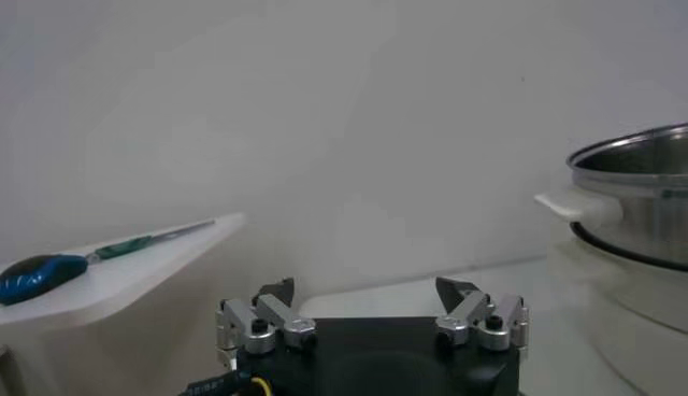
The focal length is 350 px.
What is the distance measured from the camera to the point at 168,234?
575 millimetres

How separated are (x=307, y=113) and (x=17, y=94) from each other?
0.562 meters

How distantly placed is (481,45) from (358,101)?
0.224 m

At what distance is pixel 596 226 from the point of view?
31.7cm

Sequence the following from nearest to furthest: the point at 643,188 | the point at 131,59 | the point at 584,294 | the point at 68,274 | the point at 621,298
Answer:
the point at 643,188, the point at 621,298, the point at 68,274, the point at 584,294, the point at 131,59

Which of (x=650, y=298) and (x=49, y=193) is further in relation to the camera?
(x=49, y=193)

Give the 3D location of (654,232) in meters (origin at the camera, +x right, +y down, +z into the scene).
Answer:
(0.239, 0.025, 0.272)

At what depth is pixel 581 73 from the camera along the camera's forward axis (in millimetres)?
583

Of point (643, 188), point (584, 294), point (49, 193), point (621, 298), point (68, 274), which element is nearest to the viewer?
point (643, 188)

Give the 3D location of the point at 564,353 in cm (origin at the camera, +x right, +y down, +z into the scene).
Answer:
(24.9, 17.4, 40.0)

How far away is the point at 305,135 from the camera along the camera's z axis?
2.117ft

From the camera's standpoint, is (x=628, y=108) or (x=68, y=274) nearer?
(x=68, y=274)

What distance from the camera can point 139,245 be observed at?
1.735 ft

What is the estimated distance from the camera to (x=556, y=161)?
0.618 meters

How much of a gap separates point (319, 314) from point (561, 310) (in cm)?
37.7

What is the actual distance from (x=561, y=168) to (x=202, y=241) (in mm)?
603

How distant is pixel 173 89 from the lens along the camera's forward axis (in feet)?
2.119

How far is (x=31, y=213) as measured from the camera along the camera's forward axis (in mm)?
731

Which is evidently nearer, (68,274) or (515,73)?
(68,274)

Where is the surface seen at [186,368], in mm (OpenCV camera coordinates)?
(-369, 383, 803)

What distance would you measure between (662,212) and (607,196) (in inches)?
1.67

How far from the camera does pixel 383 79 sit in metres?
0.612

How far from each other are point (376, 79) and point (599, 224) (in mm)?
420
